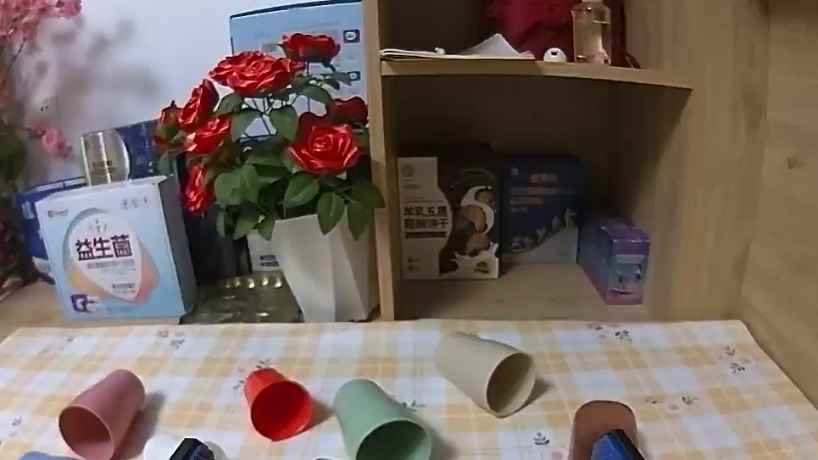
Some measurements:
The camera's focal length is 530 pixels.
Operator: If my eyes are on the beige cup at 481,379 and I'm where the camera is, should I glance left or right to spot the flower vase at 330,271?
Robot: left
Operator: Should a gripper that must stay clear of the beige cup at 481,379 avoid moving right from the flower vase, as seen by the camera?
Robot: yes
Operator: Which half of the picture (left or right) would you mask so that the red cup at 278,405 stays visible?
Robot: right
Operator: A helper must lay a rope straight from the camera to one object. Which requires the shortest rope, the flower vase or the green cup at 400,443?
Robot: the green cup
